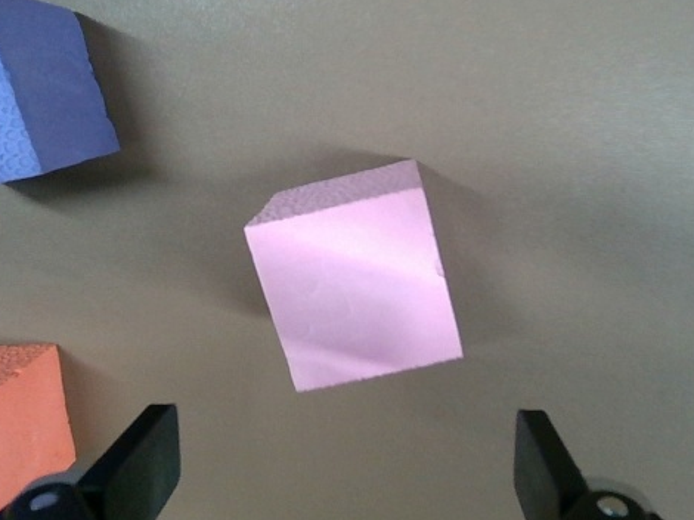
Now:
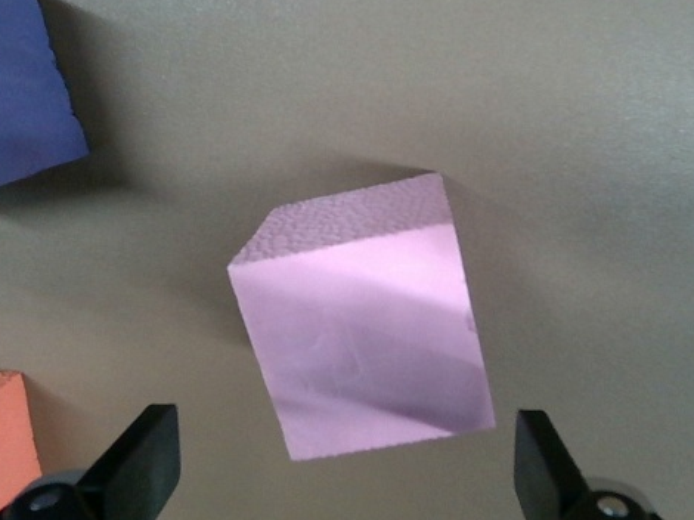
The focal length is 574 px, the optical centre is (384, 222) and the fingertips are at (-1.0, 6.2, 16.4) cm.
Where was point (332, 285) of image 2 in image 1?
[328, 241]
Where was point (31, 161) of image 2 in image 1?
[79, 152]
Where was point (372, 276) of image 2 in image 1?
[360, 234]
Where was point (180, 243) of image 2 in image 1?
[197, 224]
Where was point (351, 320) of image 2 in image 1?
[343, 270]
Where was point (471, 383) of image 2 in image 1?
[441, 320]
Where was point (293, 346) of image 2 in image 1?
[297, 292]
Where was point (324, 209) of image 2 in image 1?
[319, 189]
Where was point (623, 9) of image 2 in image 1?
[559, 22]
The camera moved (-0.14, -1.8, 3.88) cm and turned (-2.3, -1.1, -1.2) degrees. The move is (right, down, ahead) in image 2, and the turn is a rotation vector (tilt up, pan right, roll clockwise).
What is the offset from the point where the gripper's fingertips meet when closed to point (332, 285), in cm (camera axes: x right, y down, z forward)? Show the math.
In image 1: (328, 241)
Lens distortion: small
Without the rotation = (328, 241) rotated by (2.3, 1.1, 1.2) degrees = (339, 217)
Shift in y = 217 − 285 = -68 px
Pixels from centre = 217 − 222 = -5 px
Depth = (focal length × move down − pixels from centre × move ahead) / shift = (574 × (-1.8) − (-5) × 3.88) / (-68) = (-1033.2 − (-19.4)) / (-68) = -1013.8 / (-68) = 14.9 cm
Right of the camera = (x − centre x) × depth / focal length = (332 − 384) × 14.9 / 574 = -1.3 cm
Down from the camera = (y − centre y) × depth / focal length = (285 − 222) × 14.9 / 574 = 1.6 cm
Offset = (right, down, depth) − fingertips = (-1.3, 1.6, 14.9) − (-1.0, 6.2, 16.4) = (-0.3, -4.6, -1.5) cm
Is that point where the fingertips would close? no
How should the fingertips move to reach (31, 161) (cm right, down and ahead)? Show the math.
In image 1: (79, 152)
Lens distortion: small
Without the rotation = (79, 152) rotated by (2.3, 1.1, 1.2) degrees = (93, 123)
Shift in x = 93 − 31 = 62 px
Pixels from centre = 93 − 384 = -291 px
Depth = (focal length × move right − pixels from centre × move ahead) / shift = (574 × (-0.14) − (-291) × 3.88) / 62 = (-80.36 − (-1129.08)) / 62 = 1048.72 / 62 = 16.9 cm
Right of the camera = (x − centre x) × depth / focal length = (31 − 384) × 16.9 / 574 = -10.4 cm
Down from the camera = (y − centre y) × depth / focal length = (161 − 222) × 16.9 / 574 = -1.8 cm
Offset = (right, down, depth) − fingertips = (-10.4, -1.8, 16.9) − (-1.0, 6.2, 16.4) = (-9.4, -8.0, 0.5) cm
Is that point where the fingertips would close? no
